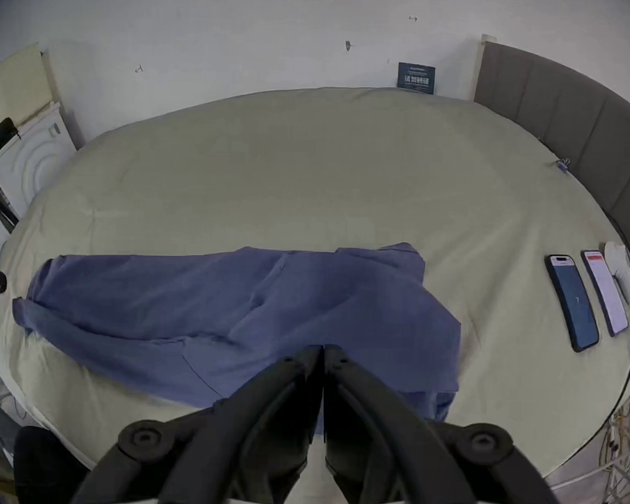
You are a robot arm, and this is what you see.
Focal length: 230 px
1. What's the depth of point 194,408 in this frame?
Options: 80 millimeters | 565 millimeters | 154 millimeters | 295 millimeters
154 millimeters
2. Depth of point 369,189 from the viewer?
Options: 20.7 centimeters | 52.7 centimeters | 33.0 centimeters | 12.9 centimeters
33.0 centimeters
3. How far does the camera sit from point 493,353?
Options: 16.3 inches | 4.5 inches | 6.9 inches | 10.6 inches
6.9 inches
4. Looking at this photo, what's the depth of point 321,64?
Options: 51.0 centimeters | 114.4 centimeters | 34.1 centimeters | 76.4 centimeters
76.4 centimeters
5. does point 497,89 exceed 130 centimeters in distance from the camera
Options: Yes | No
No
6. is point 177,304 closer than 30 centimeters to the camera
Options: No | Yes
Yes
